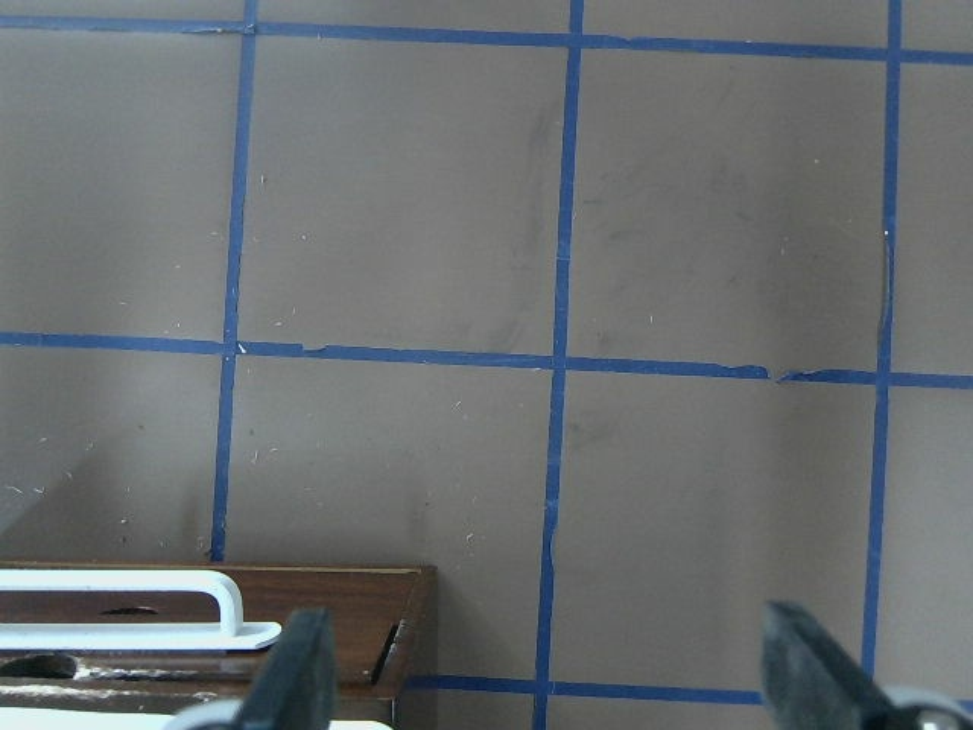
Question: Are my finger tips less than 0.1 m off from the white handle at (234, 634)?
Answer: No.

